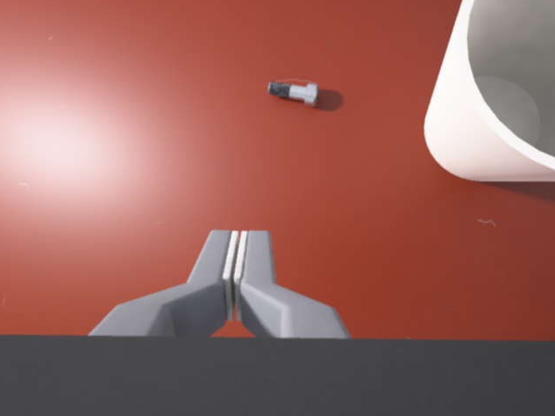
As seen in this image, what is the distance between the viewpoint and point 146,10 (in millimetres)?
227

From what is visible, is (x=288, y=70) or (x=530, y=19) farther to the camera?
(x=288, y=70)

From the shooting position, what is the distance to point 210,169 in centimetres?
21.3

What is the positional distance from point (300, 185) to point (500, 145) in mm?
112

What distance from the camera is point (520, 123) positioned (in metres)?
0.181

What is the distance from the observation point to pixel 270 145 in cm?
20.8

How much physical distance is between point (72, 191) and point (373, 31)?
21.0 centimetres

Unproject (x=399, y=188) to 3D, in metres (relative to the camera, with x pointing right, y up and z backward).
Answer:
(0.067, 0.011, -0.194)

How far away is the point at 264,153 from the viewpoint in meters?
0.208

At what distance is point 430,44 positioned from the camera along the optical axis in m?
0.195

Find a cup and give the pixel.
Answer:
(508, 88)

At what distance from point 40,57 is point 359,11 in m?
0.211

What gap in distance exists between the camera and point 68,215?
228 mm

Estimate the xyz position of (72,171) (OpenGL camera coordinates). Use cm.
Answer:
(-13.4, 2.4, -22.9)

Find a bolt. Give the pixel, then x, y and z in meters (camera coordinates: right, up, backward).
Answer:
(295,92), at (0.010, 0.065, -0.197)

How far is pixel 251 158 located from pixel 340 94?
0.064 metres

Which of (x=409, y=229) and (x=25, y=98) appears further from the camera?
(x=25, y=98)

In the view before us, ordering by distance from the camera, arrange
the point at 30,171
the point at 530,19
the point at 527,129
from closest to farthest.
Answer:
the point at 530,19
the point at 527,129
the point at 30,171

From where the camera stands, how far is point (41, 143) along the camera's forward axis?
9.24 inches
